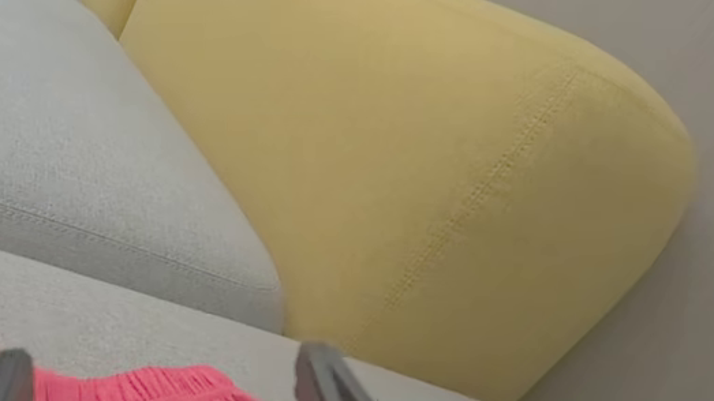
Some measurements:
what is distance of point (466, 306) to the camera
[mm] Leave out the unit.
714

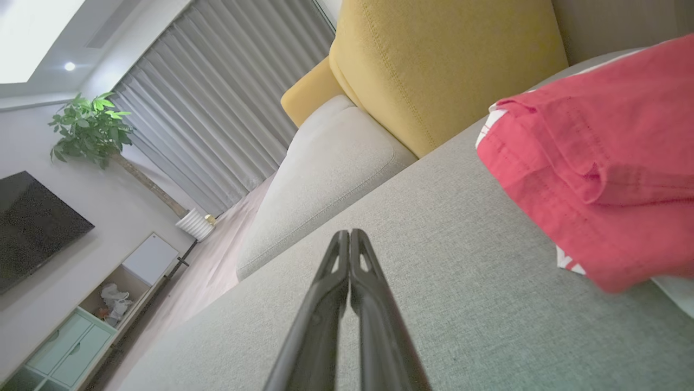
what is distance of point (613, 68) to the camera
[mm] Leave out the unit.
157

